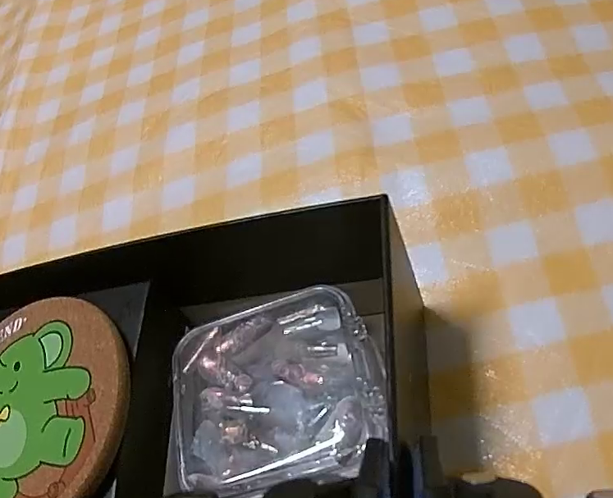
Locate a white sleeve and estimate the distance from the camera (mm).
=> I don't see a white sleeve.
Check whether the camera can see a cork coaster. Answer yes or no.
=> yes
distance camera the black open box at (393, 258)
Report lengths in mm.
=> Estimated at 163 millimetres.
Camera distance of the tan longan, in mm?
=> I don't see the tan longan anywhere in the frame.
